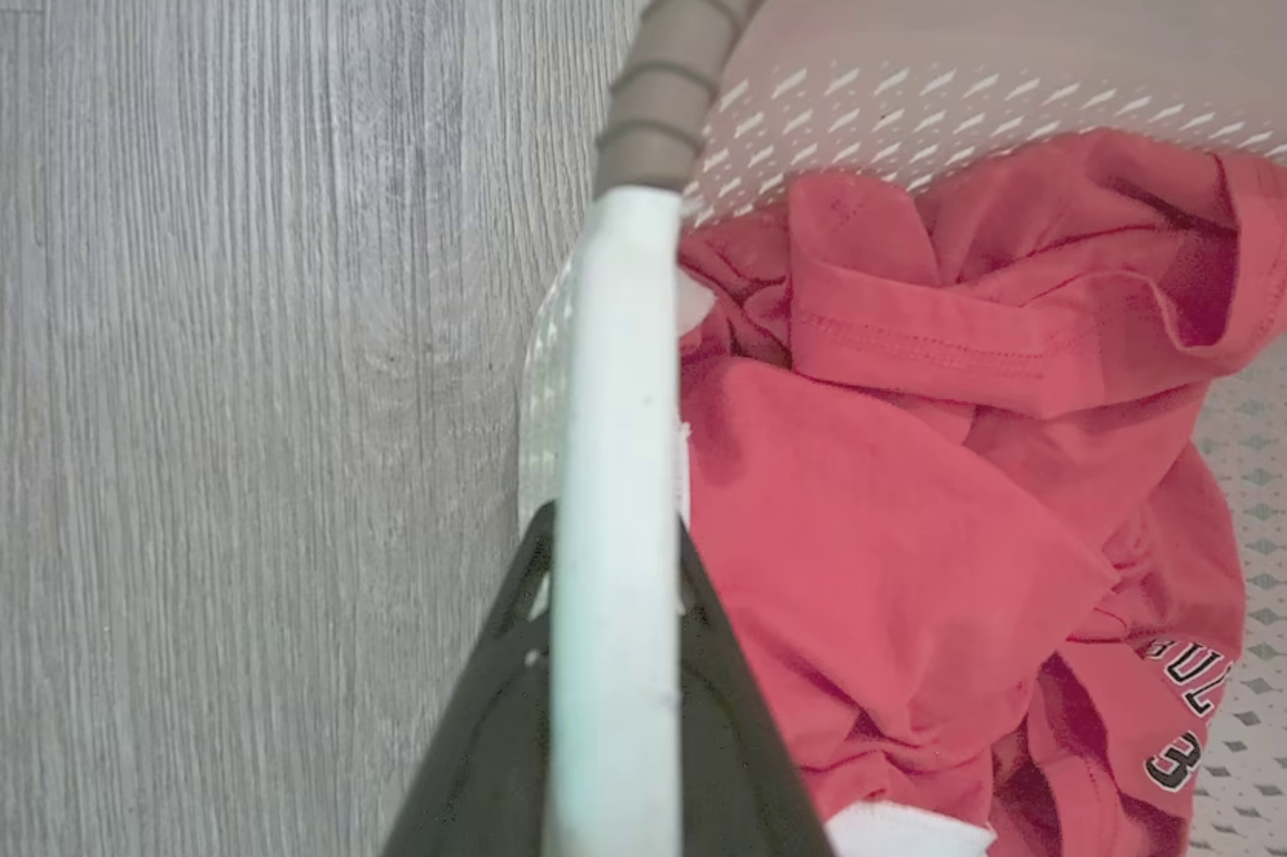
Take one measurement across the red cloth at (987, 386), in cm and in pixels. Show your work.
True span ~ 17.9 cm
Opposite edges: (847, 803), (1072, 136)
Span in pixels = sqrt((1072 - 847)**2 + (803 - 136)**2) = 704 px
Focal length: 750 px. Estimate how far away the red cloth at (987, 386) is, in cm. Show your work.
Distance from the camera = focal length * true span / span in pixels = 750 * 17.9 / 704 = 19.1 cm
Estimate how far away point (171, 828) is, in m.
0.207
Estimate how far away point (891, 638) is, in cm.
18.3
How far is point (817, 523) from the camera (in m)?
0.184
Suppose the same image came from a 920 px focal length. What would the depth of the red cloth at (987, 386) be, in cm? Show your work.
Distance from the camera = focal length * true span / span in pixels = 920 * 17.9 / 704 = 23.4 cm
